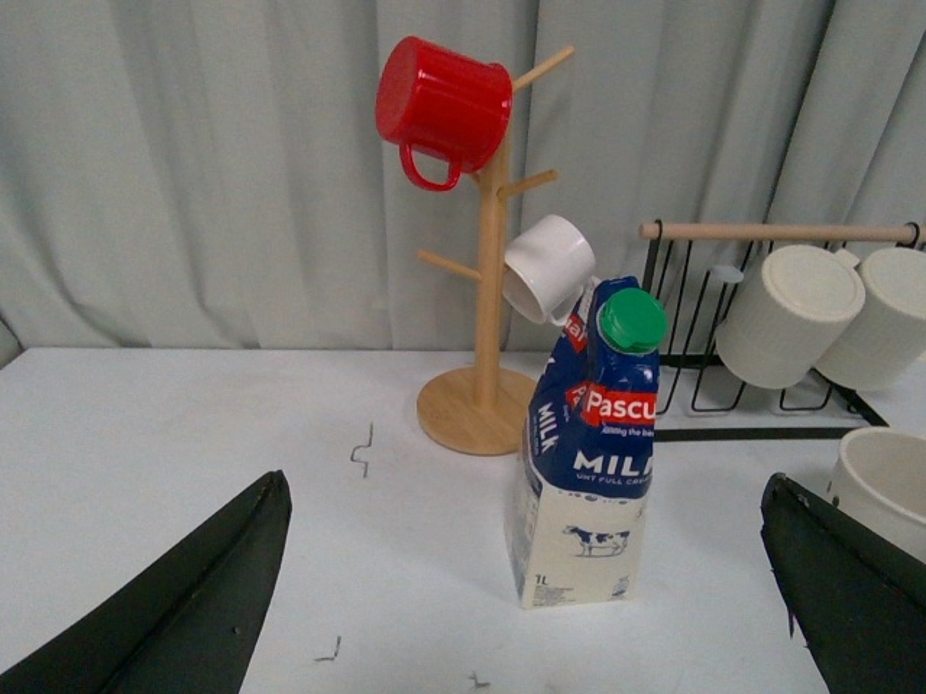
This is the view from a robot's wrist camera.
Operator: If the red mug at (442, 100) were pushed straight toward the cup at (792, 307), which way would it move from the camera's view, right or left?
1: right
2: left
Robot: 1
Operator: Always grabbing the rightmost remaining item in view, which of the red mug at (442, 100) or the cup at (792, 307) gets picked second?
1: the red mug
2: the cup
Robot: 1
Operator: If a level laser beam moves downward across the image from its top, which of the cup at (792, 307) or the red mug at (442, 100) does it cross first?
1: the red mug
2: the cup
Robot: 1
